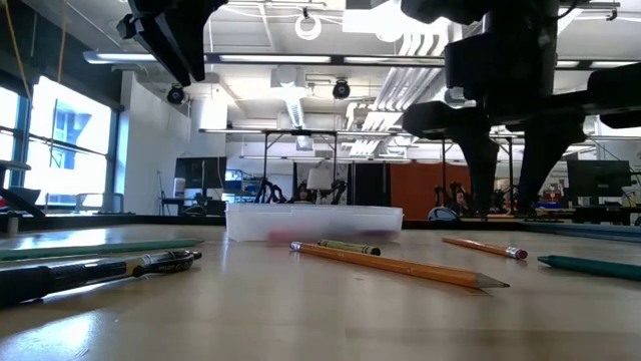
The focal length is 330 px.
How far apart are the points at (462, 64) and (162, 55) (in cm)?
34.1
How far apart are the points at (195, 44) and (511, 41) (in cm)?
30.9
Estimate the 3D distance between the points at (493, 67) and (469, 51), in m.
0.021
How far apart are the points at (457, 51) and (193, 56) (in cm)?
27.7
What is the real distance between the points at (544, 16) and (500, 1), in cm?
8.8
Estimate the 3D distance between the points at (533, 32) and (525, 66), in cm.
2.9
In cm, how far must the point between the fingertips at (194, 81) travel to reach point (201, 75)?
2.5
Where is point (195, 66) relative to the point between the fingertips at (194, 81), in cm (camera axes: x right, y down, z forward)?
1.2, -0.9, -2.8
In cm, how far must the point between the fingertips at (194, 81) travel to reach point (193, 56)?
3.9
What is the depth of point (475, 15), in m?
0.272
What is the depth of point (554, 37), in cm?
21.6
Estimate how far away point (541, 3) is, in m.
0.263
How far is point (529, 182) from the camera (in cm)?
25.3
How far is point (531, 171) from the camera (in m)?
0.252
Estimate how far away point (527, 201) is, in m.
0.257
